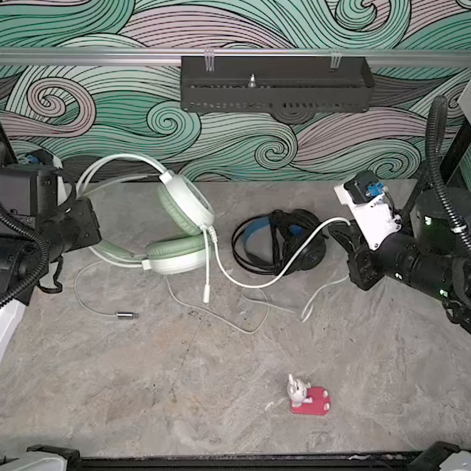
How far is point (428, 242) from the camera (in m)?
0.462
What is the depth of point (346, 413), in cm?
84.5
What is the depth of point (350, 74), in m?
0.994
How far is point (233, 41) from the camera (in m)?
0.976
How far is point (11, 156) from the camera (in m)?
1.197
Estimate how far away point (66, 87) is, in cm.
106.6
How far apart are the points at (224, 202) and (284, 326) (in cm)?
39.7
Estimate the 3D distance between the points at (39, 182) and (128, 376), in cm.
52.4
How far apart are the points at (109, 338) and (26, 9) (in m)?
0.715
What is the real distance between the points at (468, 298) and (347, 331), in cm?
55.3
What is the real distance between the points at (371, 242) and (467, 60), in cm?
70.1
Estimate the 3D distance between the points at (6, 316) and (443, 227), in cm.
44.3
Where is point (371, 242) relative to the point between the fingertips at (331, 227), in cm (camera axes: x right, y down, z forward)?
2.1, 1.7, -10.3
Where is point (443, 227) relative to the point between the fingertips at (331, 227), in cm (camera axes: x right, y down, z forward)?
5.5, -0.4, -20.5
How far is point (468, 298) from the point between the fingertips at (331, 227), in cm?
23.4
